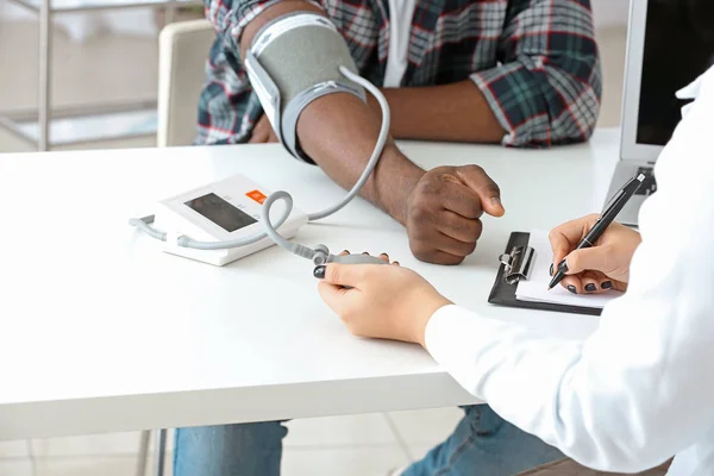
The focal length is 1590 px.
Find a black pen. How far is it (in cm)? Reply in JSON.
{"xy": [602, 223], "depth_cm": 153.7}
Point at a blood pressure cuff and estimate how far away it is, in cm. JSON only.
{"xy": [298, 70], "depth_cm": 186.7}
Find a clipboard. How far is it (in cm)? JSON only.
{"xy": [519, 271], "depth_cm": 157.0}
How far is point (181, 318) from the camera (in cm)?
147.9
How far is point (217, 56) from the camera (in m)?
2.109
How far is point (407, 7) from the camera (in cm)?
204.9
